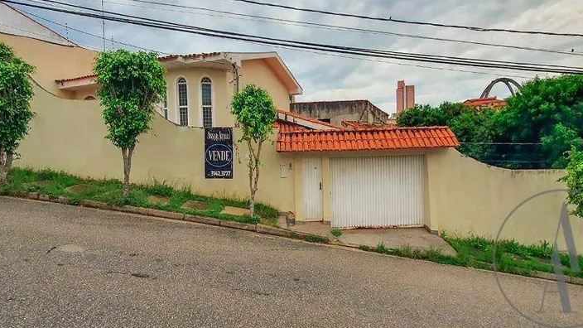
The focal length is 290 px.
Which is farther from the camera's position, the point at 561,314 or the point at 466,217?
the point at 466,217

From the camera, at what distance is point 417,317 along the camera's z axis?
3.74m

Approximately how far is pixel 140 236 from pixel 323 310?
386cm

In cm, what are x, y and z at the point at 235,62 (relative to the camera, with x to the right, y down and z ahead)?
(-187, -341, 954)

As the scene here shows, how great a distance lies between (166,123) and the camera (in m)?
8.23

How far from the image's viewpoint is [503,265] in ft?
20.4

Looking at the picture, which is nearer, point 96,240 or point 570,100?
point 96,240

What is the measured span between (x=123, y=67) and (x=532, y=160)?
1159 cm

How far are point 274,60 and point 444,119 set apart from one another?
7.88m

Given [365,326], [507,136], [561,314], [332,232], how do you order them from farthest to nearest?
[507,136] → [332,232] → [561,314] → [365,326]

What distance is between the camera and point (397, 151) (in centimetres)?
778

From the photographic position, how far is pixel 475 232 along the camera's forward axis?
779 centimetres

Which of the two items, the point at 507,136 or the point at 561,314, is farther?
the point at 507,136

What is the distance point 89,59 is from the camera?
14220 millimetres

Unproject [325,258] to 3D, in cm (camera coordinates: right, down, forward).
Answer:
(65, 180, 570)

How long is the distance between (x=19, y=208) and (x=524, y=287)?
33.9 ft

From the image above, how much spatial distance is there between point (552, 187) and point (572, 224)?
3.96ft

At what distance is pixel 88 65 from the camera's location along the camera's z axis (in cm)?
1409

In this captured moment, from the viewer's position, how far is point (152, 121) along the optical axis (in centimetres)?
812

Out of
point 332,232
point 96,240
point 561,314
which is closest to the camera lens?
point 561,314

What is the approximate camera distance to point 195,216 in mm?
6937

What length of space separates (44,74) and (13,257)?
36.4ft

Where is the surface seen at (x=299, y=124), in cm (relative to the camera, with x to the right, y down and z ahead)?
(28, -141, 1015)
